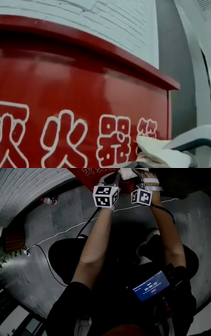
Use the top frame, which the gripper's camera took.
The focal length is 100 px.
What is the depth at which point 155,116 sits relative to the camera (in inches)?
5.88

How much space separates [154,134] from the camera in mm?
135

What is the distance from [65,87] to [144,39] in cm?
63.8

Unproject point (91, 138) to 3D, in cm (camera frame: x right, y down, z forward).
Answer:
(-1.8, 5.9, 9.8)

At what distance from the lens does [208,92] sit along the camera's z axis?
421 millimetres

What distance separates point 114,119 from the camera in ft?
0.383

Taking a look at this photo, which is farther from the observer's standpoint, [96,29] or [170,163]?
[96,29]

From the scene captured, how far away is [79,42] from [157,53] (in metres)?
0.582

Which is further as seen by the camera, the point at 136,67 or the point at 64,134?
the point at 136,67

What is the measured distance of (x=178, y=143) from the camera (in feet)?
0.319

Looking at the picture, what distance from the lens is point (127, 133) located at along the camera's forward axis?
11.7cm

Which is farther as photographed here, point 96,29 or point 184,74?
point 96,29

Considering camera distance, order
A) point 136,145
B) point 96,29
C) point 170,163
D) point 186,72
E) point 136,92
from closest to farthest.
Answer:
point 170,163 → point 136,145 → point 136,92 → point 186,72 → point 96,29

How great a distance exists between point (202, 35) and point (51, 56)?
2883 millimetres

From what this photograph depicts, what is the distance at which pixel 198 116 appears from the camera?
0.839ft

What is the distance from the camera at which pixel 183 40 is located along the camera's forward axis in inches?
16.72

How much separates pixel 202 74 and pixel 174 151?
0.576 m

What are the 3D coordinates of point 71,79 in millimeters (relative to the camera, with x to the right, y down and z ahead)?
(-38, -6, 115)

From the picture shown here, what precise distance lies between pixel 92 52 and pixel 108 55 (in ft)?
0.067

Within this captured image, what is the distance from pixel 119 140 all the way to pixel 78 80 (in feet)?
0.296

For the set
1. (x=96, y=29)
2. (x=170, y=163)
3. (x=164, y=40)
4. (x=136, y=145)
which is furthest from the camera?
(x=164, y=40)

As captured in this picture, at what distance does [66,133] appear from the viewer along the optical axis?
3.61 inches

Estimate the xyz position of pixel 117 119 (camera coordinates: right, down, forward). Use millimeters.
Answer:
(15, 45, 119)
